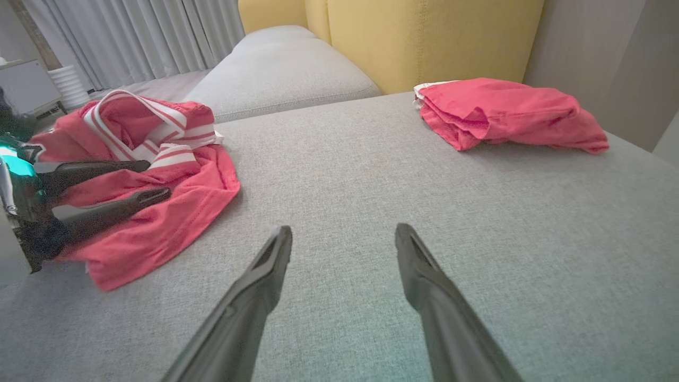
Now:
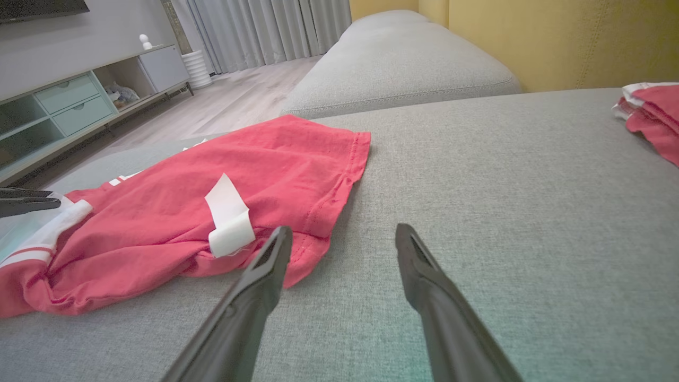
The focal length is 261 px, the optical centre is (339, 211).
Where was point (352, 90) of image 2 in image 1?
[237, 101]
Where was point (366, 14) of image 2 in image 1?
[259, 28]
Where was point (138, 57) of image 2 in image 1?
out of view
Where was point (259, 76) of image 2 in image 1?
[149, 90]
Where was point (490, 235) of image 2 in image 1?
[313, 193]
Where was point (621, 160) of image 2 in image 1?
[407, 136]
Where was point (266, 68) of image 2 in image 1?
[156, 82]
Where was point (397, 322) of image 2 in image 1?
[243, 258]
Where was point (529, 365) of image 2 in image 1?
[324, 262]
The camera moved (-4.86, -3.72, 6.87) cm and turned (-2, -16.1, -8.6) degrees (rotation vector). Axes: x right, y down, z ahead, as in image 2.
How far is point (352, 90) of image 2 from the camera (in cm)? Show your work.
In image 1: (237, 101)
Lens distortion: small
With the camera's turn undone = (237, 101) rotated by (2, 16.1, 8.6) degrees = (331, 89)
Parallax in x = 331 - 352 = -21 px
Pixels from centre = 331 - 339 = -8 px
Depth = (focal length * move right - pixels from centre * move ahead) / parallax = (261 * (-4.86) - (-8) * 6.87) / (-21) = (-1268.46 - (-54.96)) / (-21) = -1213.5 / (-21) = 57.8 cm
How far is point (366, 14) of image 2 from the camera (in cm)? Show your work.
In image 1: (259, 28)
Lens distortion: small
With the camera's turn undone = (259, 28) rotated by (2, 16.1, 8.6) degrees = (362, 16)
Parallax in x = 362 - 366 = -4 px, too small to triangulate
Estimated depth ≈ 241.6 cm
